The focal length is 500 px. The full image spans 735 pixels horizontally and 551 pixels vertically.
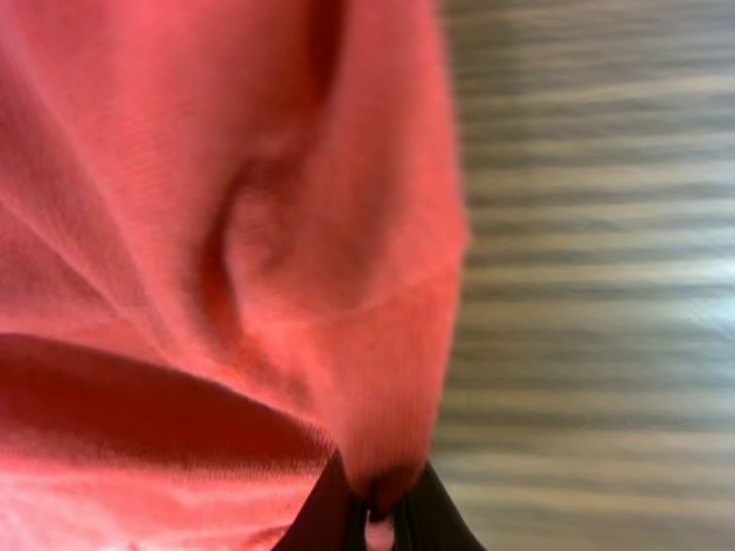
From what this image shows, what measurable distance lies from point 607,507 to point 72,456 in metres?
0.115

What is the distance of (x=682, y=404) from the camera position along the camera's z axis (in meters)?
0.082

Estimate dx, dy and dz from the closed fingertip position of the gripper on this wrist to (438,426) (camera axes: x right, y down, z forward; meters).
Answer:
(0.010, -0.006, 0.000)

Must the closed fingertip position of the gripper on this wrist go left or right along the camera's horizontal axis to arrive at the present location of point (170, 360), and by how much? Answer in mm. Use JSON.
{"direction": "left", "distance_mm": 42}

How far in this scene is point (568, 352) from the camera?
81mm

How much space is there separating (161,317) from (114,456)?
0.041 metres

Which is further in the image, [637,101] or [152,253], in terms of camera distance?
[152,253]

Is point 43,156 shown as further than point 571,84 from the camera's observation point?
Yes

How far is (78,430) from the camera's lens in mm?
112

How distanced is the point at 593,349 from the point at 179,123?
75mm

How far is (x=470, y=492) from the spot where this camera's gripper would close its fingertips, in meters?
0.021

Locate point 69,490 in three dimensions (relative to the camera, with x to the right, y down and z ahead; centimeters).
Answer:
(-7.2, 5.2, 12.2)

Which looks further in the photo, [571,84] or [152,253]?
[152,253]

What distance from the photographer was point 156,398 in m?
0.106

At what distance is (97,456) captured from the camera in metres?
0.112

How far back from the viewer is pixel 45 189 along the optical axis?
89 mm

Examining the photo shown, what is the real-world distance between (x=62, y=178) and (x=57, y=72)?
0.018 metres

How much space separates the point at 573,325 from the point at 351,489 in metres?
0.043

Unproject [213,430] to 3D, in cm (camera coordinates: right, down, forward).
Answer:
(-3.2, 3.2, 10.5)

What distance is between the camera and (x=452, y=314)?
8.3cm

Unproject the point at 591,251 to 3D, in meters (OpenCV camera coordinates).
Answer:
(0.033, -0.004, 0.073)

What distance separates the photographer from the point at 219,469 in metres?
0.106

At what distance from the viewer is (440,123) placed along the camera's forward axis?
0.069 meters

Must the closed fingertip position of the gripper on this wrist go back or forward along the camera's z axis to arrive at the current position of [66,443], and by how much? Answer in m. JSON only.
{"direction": "forward", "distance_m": 0.018}

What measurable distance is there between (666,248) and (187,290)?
77 mm
